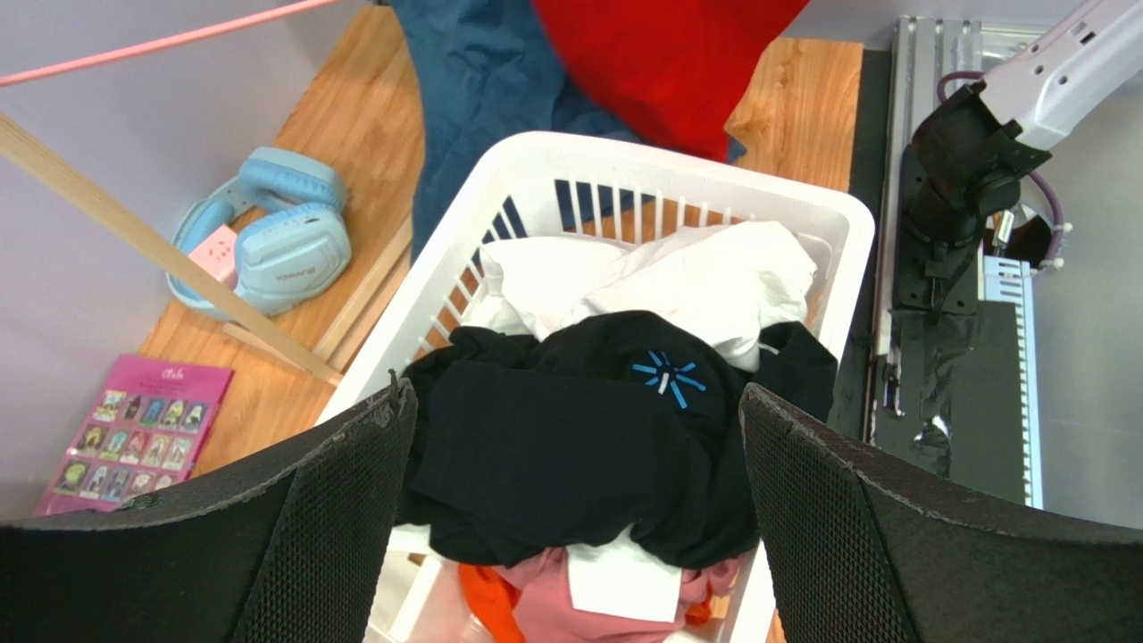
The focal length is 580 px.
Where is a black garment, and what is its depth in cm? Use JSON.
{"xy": [577, 443], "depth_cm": 34.4}
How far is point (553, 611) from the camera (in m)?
0.350
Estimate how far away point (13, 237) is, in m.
0.502
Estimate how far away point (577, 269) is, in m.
0.502
